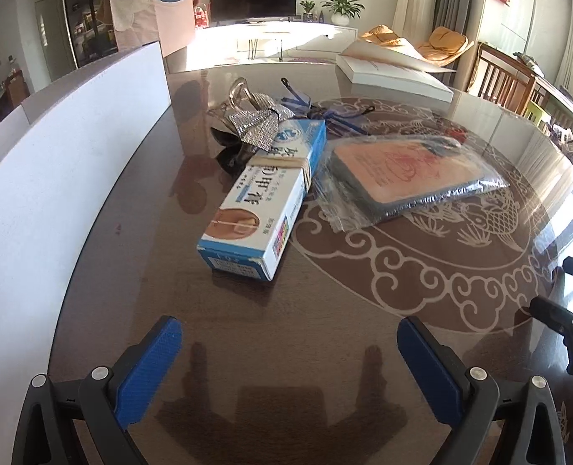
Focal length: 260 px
depth reading for the bagged notebook seen at <403, 172> ... 19.3 centimeters
camera-to-surface at <305, 205> distance ... 18.5 centimeters
the blue box seen at <263, 202> depth (from camera) ... 14.6 centimeters
